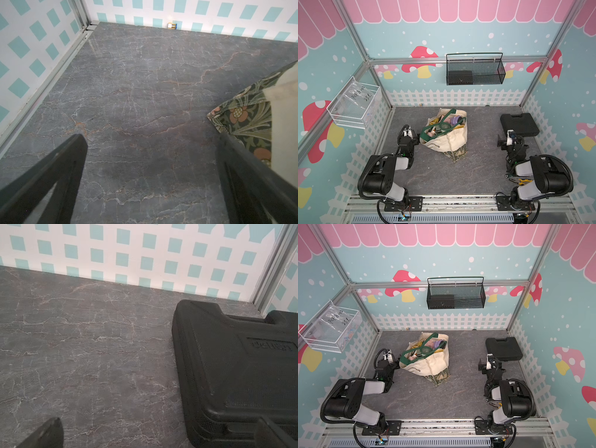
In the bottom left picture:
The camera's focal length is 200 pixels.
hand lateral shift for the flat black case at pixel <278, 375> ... 0.128 metres right.
